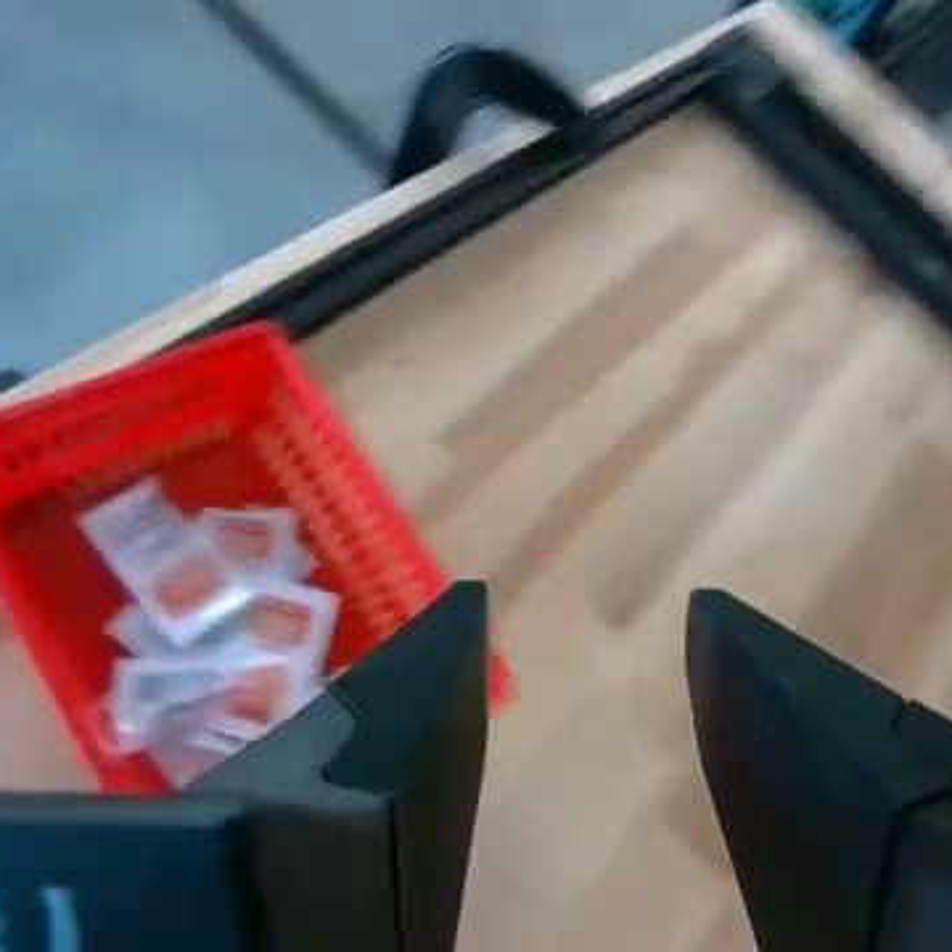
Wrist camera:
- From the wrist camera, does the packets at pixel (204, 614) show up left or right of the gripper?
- Left.
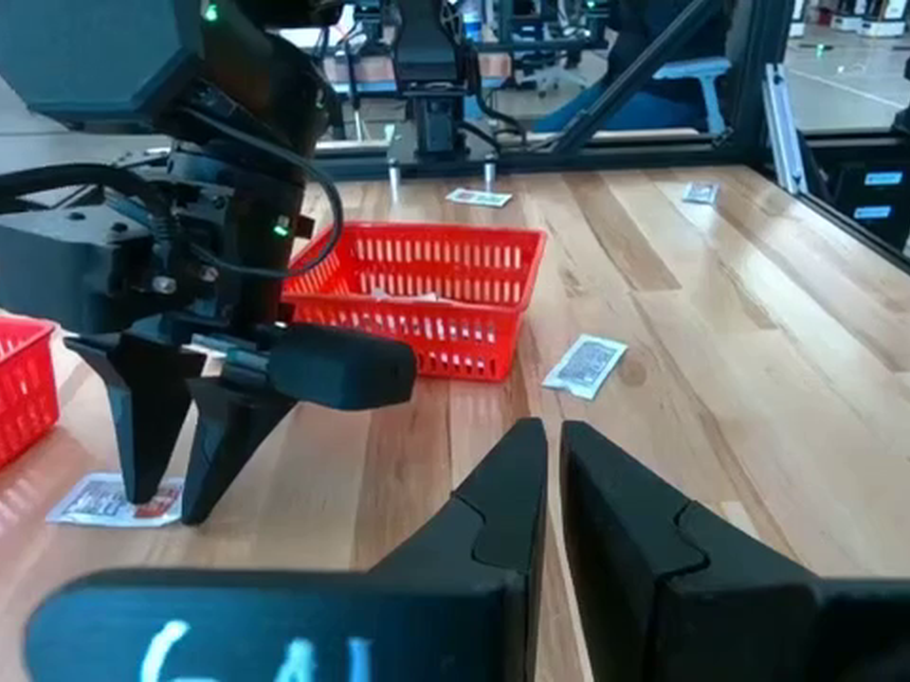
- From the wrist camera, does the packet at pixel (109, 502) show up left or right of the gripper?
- Left.
